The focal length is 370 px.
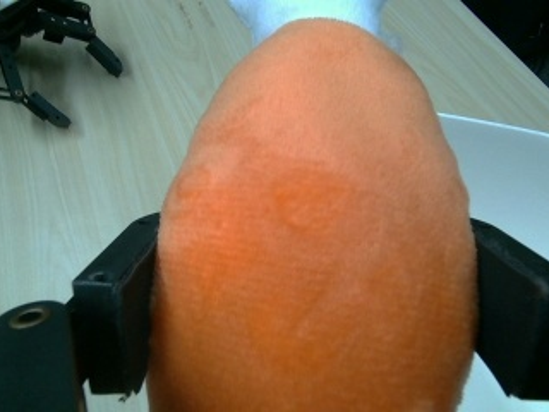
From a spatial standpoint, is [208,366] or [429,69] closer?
[208,366]

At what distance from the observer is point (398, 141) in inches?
2.76

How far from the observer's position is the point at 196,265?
6.6 cm

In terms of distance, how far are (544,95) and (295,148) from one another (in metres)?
0.467

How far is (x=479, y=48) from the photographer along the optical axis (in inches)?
17.30

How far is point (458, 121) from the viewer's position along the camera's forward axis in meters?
0.203

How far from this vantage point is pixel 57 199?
343 mm

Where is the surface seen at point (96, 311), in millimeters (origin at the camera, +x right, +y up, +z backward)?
(-30, -18, -63)

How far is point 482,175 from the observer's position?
236 millimetres

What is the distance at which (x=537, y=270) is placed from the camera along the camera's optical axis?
0.068 meters

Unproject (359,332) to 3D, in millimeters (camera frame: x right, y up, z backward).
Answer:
(14, -21, -61)

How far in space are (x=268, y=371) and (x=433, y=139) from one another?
54mm

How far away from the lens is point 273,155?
6.5cm

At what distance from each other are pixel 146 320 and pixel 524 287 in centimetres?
7.1

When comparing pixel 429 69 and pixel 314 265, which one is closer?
pixel 314 265

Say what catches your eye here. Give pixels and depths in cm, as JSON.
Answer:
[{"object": "drumstick", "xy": [314, 232], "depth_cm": 6.2}]

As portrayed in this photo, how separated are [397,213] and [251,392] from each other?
39 millimetres

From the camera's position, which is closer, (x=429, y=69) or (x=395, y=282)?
(x=395, y=282)
